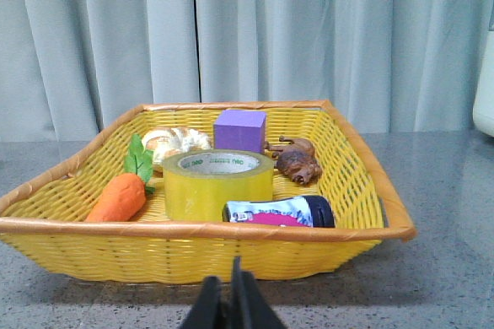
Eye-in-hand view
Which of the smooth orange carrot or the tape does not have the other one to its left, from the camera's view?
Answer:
the smooth orange carrot
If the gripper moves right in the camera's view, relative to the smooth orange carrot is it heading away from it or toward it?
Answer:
away from it
